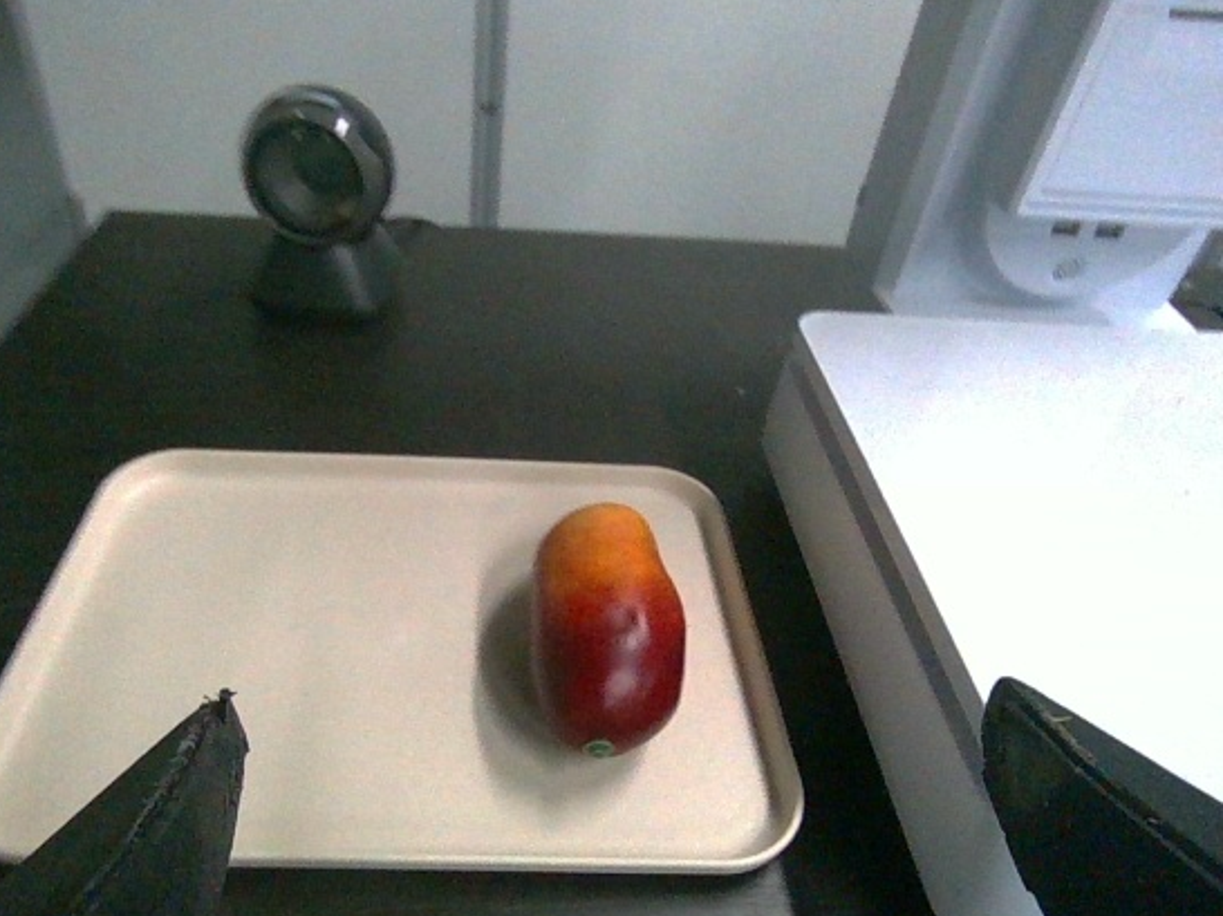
**Question:** If a lidar swept both from the same distance, which of the beige tray at pixel x=240, y=652 or the dark red mango would it hit with fewer beams?
**Answer:** the dark red mango

**Question:** A tally swapped the sizes of the two items. Which item, the dark red mango or the beige tray at pixel x=240, y=652, did it record as the large one?
**Answer:** the dark red mango

**Question:** To tow the beige tray at pixel x=240, y=652 closer to the centre of the photo, which side of it should the rope be tied to, right or left?
**Answer:** right

